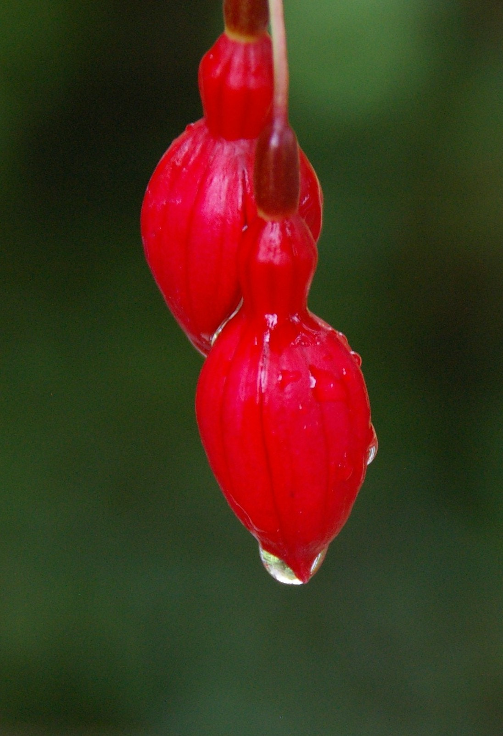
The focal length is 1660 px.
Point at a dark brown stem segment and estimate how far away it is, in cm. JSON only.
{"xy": [277, 171], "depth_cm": 10.8}
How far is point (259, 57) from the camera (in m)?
0.115
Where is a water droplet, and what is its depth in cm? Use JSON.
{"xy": [225, 324], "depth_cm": 11.5}
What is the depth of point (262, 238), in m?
0.112
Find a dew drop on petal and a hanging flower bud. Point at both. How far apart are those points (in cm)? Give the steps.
Dew drop on petal: at (278, 568), depth ≈ 11.8 cm
Hanging flower bud: at (284, 387), depth ≈ 10.8 cm
Offset in the image plane ≈ 1.3 cm
Depth offset = 11.8 − 10.8 = 1.0 cm
Straight-line distance = √(offset in the image plane² + depth offset²) = √(1.3² + 1.0²) = 1.6 cm
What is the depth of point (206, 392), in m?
0.112
